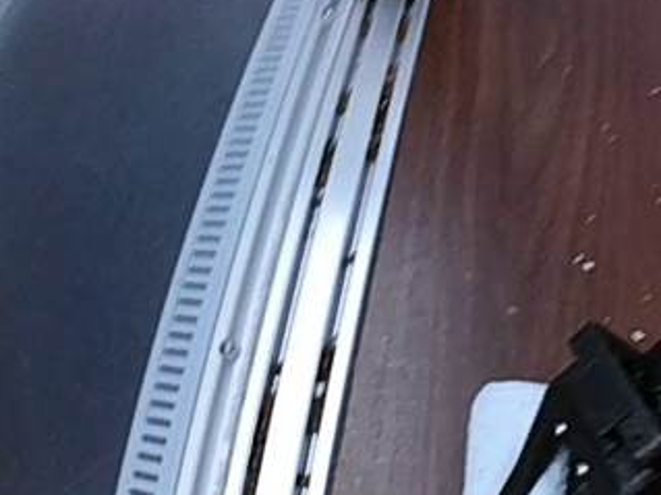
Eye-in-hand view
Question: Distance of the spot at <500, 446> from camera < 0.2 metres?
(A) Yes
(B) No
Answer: (B) No

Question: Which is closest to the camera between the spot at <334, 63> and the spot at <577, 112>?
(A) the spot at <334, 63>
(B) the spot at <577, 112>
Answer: (B) the spot at <577, 112>

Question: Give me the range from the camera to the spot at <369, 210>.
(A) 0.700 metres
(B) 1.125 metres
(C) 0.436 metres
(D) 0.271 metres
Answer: (C) 0.436 metres

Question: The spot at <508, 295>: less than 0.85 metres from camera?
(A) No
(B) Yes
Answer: (B) Yes

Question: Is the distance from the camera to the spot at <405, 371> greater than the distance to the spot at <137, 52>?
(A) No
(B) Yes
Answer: (A) No

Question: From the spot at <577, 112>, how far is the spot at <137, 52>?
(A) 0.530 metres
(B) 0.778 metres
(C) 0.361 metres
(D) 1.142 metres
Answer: (C) 0.361 metres

